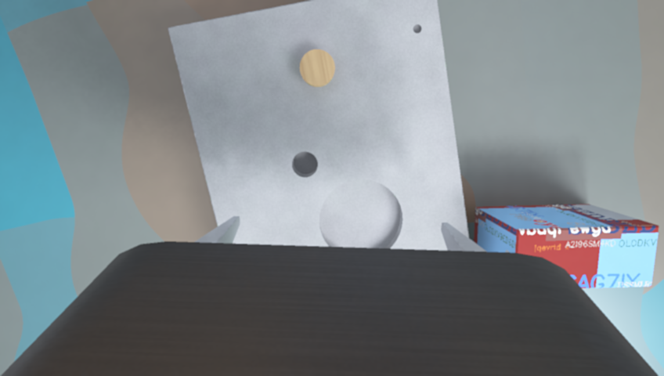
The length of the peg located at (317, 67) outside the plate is 0.7 cm.
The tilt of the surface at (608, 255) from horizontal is 0°.
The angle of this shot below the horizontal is 80°.
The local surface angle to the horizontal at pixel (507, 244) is 90°.
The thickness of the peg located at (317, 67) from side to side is 1.7 cm.
